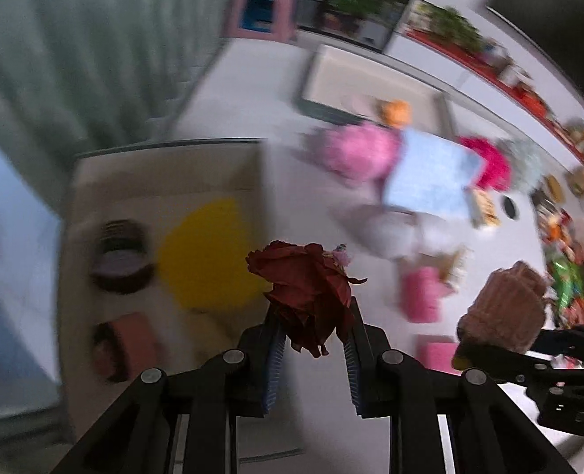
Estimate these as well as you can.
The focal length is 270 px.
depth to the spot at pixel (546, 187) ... 0.57m
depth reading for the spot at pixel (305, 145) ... 0.39m
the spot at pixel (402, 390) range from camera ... 0.06m
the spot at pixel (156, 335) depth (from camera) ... 0.26m
